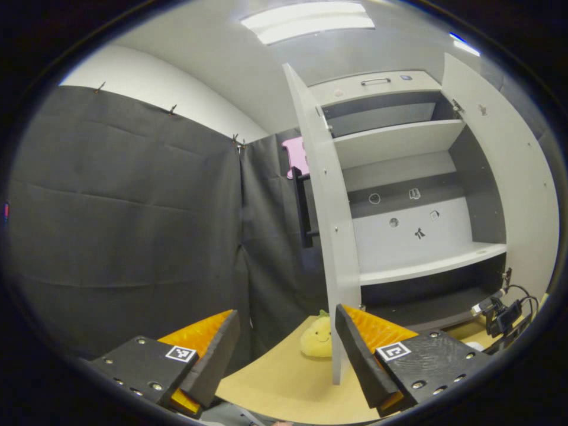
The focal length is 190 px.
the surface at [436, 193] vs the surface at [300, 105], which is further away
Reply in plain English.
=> Ranking the surface at [436, 193] and the surface at [300, 105] by depth, the farther comes out as the surface at [436, 193].
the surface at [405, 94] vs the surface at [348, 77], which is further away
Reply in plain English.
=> Ranking the surface at [405, 94] and the surface at [348, 77] by depth, the farther comes out as the surface at [348, 77].
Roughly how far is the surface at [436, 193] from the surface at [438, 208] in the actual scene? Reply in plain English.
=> distance from the surface at [436, 193] to the surface at [438, 208] is roughly 3.0 inches
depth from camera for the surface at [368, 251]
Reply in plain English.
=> The surface at [368, 251] is at a depth of 27.7 inches.
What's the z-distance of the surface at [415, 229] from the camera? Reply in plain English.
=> The surface at [415, 229] appears at a camera distance of 24.6 inches.
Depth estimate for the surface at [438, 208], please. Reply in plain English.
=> From the viewpoint of this photo, the surface at [438, 208] is 23.1 inches away.
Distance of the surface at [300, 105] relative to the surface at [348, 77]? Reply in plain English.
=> In the real scene, the surface at [348, 77] and the surface at [300, 105] are separated by 24.6 inches, point to point.
